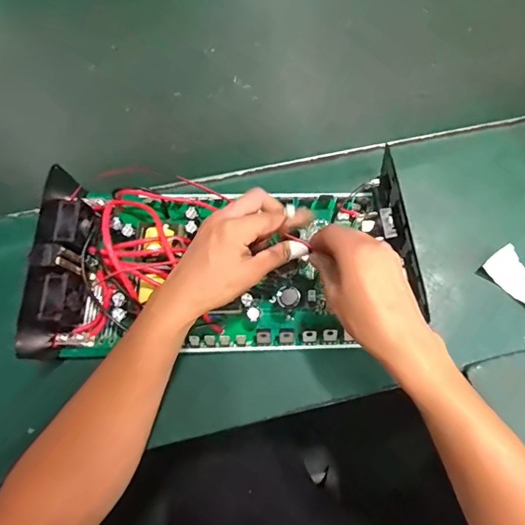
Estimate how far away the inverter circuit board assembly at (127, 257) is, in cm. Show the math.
Endpoints: (27, 265), (415, 247)
True size ≈ 40.3 cm
Size in pixels = √((415 − 27)² + (265 − 247)²) = 388 px
Focal length ≈ 400 px
Distance from the camera = focal length × true size ÷ size in pixels = 400 × 40.3 ÷ 388 = 41.5 cm
